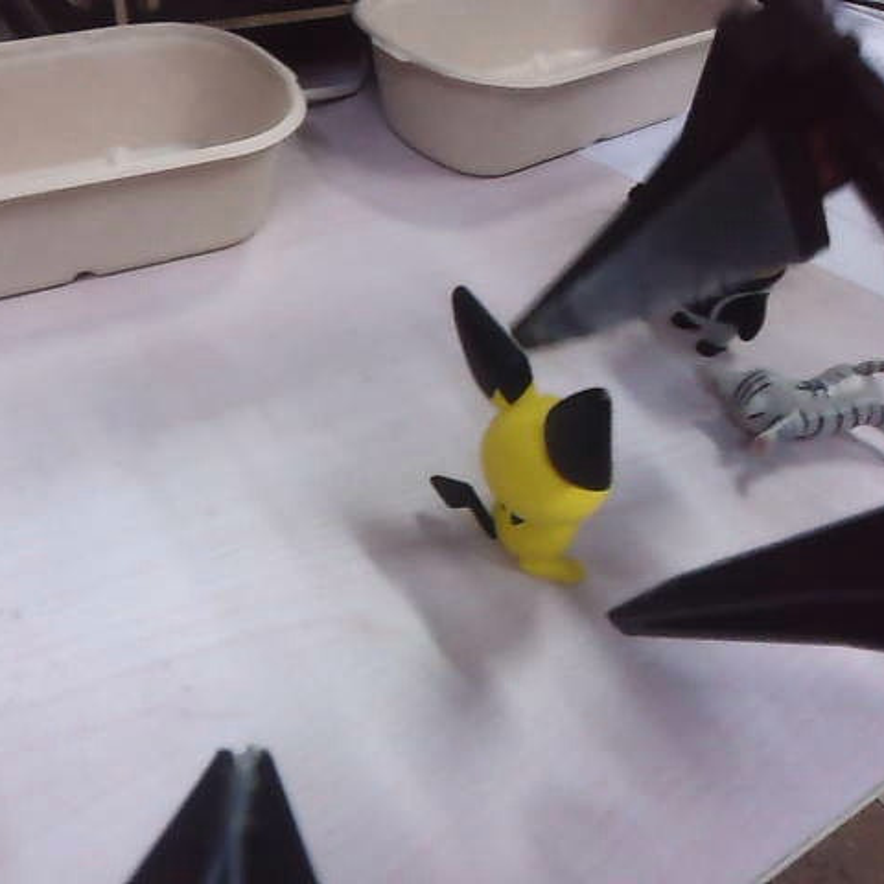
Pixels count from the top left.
**Question:** Camera-to-yellow doll at (547,442) range (centimeters)?
**Answer:** I'd say 18.2 centimeters.

**Question:** how far sideways is the yellow doll at (547,442) from the tool tip
(in centimeters)
**Answer:** Probably 5.6 centimeters right.

**Question:** How far to the left or right of where the gripper is pointing is the tiny white-striped animal doll at (774,406) (centimeters)?
**Answer:** Approximately 13.9 centimeters right.

**Question:** From the fingertips, how far forward (along the gripper axis) is the tiny white-striped animal doll at (774,406) (centimeters)?
**Answer:** Estimated 15.8 centimeters.

